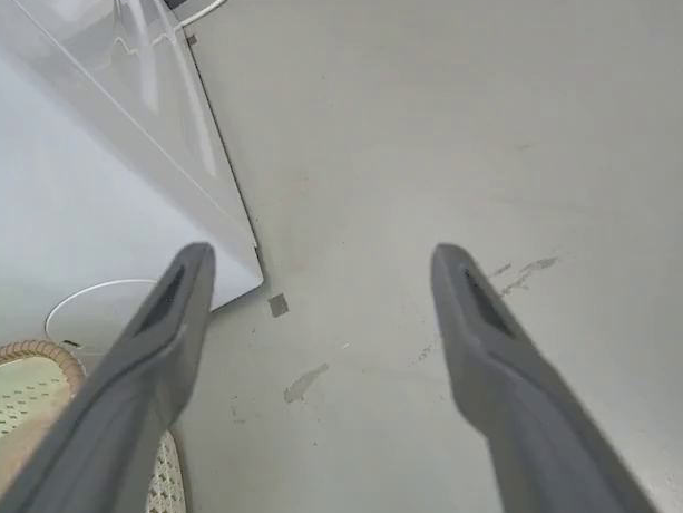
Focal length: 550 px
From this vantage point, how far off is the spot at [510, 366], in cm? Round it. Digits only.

8

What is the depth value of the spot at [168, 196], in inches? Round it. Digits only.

14

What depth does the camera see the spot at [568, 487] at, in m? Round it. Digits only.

0.07

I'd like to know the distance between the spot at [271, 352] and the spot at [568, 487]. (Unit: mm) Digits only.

444

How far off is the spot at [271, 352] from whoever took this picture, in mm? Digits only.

497

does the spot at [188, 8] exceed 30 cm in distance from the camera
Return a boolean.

true

